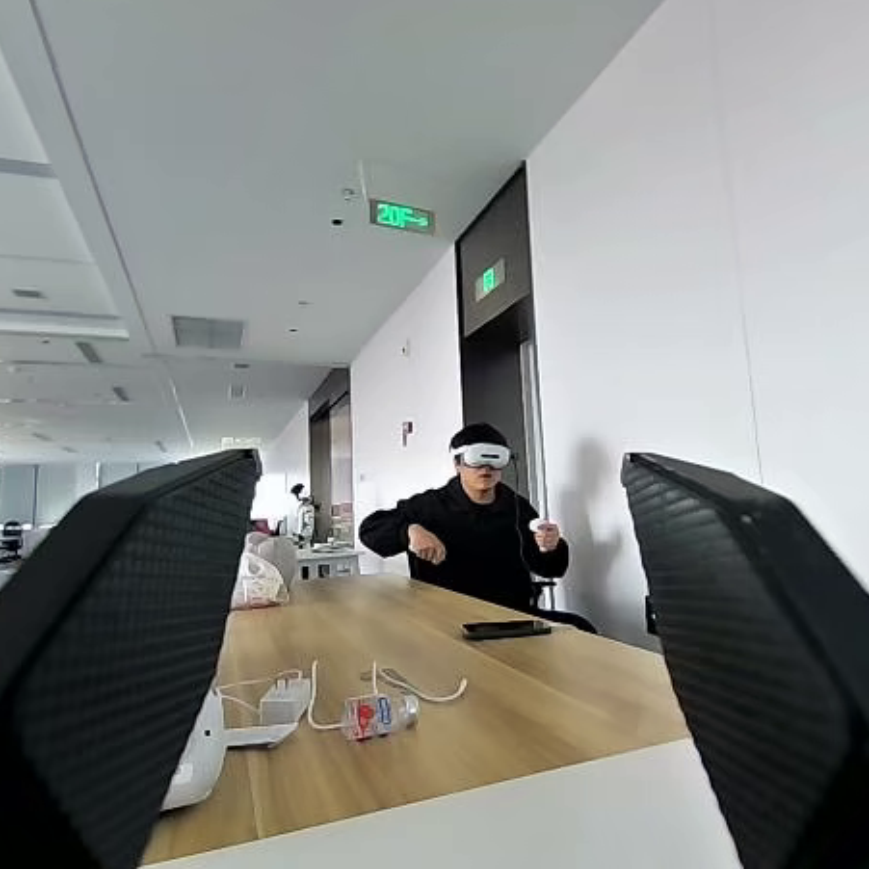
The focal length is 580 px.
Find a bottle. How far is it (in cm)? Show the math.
Location: (368, 715)
Opposite edges: (343, 716), (417, 716)
Size in the image = 417 - 343 = 74 px
Real size ≈ 7.9 cm
Distance = focal length * real size / size in the image = 580 * 7.9 / 74 = 61.9 cm
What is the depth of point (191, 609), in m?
0.077
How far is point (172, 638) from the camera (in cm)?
7.2
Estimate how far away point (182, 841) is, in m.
0.425
